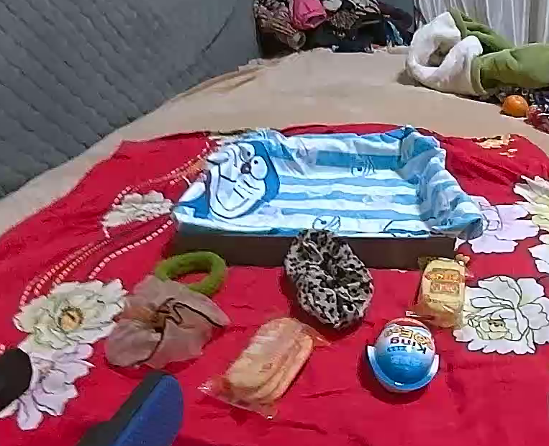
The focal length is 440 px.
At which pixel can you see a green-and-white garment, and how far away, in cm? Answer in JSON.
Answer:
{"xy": [482, 59], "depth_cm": 103.4}

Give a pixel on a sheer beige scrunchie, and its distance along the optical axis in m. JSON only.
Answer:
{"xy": [165, 326], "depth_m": 0.340}

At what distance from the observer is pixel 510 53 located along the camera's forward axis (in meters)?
0.95

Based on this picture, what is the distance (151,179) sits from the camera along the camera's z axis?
2.241ft

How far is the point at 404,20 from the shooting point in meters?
2.23

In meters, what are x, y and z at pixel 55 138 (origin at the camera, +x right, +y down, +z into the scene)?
(-0.506, -0.191, 0.908)

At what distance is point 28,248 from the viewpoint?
1.733 ft

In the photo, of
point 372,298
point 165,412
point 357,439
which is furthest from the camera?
point 372,298

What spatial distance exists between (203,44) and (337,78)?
1.727 feet

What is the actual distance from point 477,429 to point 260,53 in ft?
6.39

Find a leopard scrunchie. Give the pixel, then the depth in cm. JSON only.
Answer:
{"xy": [329, 285], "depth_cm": 39.1}

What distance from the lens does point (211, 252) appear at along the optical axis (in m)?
0.47

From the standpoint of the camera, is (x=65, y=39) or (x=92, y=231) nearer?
(x=92, y=231)

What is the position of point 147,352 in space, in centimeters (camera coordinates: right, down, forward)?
(-10.4, 10.0, 33.4)

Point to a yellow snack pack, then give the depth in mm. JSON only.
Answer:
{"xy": [442, 293], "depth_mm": 360}

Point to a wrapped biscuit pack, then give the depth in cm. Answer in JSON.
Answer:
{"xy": [266, 366], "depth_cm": 29.4}

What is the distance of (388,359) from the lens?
0.29m

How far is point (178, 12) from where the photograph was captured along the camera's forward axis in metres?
1.36

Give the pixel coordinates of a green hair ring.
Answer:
[192,272]

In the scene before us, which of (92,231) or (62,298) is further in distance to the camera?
(92,231)

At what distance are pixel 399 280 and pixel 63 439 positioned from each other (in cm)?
33.3

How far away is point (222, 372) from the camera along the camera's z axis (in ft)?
1.08

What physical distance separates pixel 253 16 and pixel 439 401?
76.33 inches
